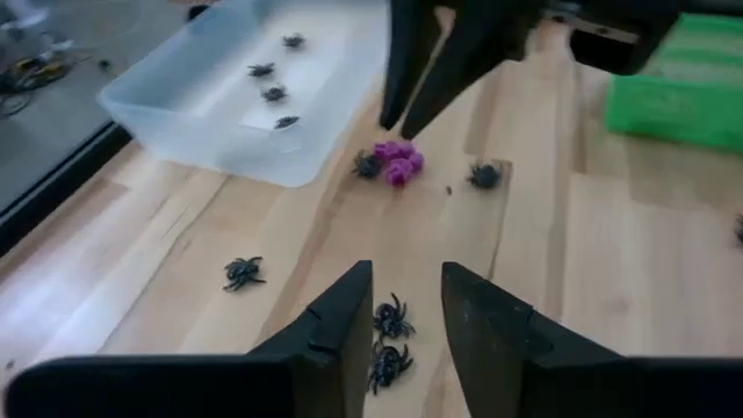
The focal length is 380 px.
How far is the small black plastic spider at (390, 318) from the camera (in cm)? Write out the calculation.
Actual span ≈ 2.2 cm
Opposite edges: (385, 303), (397, 337)
Apparent span = √((397 - 385)² + (337 - 303)²) = 36 px
Distance from the camera = focal length · actual span / apparent span = 380 · 2.2 / 36 = 23.2 cm
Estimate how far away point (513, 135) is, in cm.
33.0
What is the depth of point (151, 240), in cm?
28.7
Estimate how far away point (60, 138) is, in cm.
181.8
